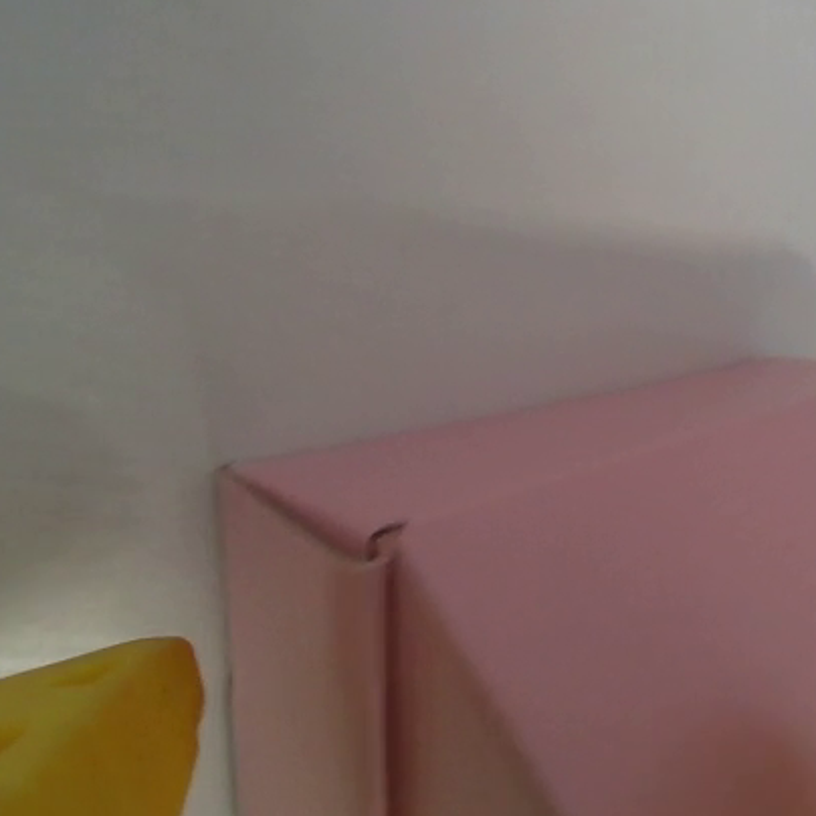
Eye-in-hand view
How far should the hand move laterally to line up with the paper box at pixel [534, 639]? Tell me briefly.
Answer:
Probably 0.4 centimetres to the right.
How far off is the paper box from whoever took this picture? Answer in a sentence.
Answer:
The depth is 8.7 centimetres.
